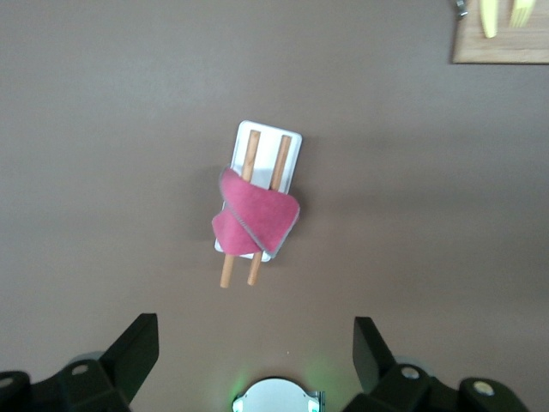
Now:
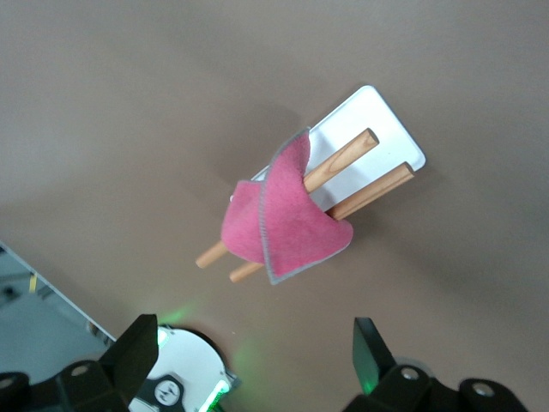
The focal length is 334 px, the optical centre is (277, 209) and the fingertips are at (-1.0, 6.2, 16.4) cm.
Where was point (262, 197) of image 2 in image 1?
[228, 203]
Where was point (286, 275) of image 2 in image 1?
[277, 248]
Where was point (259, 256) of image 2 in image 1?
[252, 244]
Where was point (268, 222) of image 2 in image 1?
[241, 214]
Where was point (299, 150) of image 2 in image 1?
[231, 172]
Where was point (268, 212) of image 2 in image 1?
[236, 208]
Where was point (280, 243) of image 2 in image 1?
[257, 224]
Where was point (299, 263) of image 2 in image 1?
[279, 235]
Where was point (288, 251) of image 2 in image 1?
[265, 228]
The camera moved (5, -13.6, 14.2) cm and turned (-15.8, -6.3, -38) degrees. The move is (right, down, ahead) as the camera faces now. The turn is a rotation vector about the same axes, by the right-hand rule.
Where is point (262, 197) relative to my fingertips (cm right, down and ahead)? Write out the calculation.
In image 1: (228, 203)
Lens distortion: small
With the camera's turn undone = (228, 203) rotated by (15.8, 6.3, 38) degrees = (306, 96)
Parallax in y = 96 − 197 = -101 px
Pixels from centre = 96 − 209 = -113 px
Depth = (focal length × move down − pixels from centre × move ahead) / parallax = (334 × (-13.6) − (-113) × 14.2) / (-101) = (-4542.4 − (-1604.6)) / (-101) = -2937.8 / (-101) = 29.1 cm
Right of the camera = (x − centre x) × depth / focal length = (262 − 277) × 29.1 / 334 = -1.3 cm
Down from the camera = (y − centre y) × depth / focal length = (197 − 209) × 29.1 / 334 = -1.0 cm
From the fingertips = (right, down, depth) − fingertips = (-1.3, -1.0, 29.1) − (-1.0, 6.2, 16.4) = (-0.3, -7.2, 12.7) cm
Would the fingertips close on that exact spot? no
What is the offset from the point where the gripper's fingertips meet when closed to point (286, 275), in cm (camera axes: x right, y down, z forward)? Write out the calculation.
In image 1: (277, 248)
Lens distortion: small
With the camera's turn undone = (277, 248) rotated by (15.8, 6.3, 38) degrees = (317, 165)
Parallax in y = 165 − 275 = -110 px
Pixels from centre = 165 − 209 = -44 px
Depth = (focal length × move down − pixels from centre × move ahead) / parallax = (334 × (-13.6) − (-44) × 14.2) / (-110) = (-4542.4 − (-624.8)) / (-110) = -3917.6 / (-110) = 35.6 cm
Right of the camera = (x − centre x) × depth / focal length = (286 − 277) × 35.6 / 334 = 1.0 cm
Down from the camera = (y − centre y) × depth / focal length = (275 − 209) × 35.6 / 334 = 7.0 cm
From the fingertips = (right, down, depth) − fingertips = (1.0, 7.0, 35.6) − (-1.0, 6.2, 16.4) = (2.0, 0.8, 19.2) cm
Would the fingertips close on that exact spot? no
